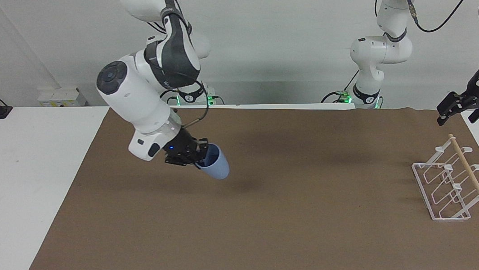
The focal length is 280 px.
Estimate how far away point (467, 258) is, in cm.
87.2
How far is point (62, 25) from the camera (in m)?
1.527
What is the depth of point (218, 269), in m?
0.840
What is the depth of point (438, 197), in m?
0.984
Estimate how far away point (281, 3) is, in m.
1.473
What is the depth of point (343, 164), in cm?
107.6
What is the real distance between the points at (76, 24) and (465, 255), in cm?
210.5
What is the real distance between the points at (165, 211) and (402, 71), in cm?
171.6
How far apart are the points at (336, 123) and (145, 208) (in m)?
0.822
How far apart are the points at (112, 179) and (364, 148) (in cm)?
97.0
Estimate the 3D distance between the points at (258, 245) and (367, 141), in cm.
61.0
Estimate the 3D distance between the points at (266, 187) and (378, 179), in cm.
41.7
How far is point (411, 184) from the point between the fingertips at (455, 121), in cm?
34.0
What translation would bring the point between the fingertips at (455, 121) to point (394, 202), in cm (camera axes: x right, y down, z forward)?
-6.0, 24.8, 23.7
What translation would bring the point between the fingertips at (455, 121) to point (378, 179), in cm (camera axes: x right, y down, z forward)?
-10.0, 17.2, 28.8
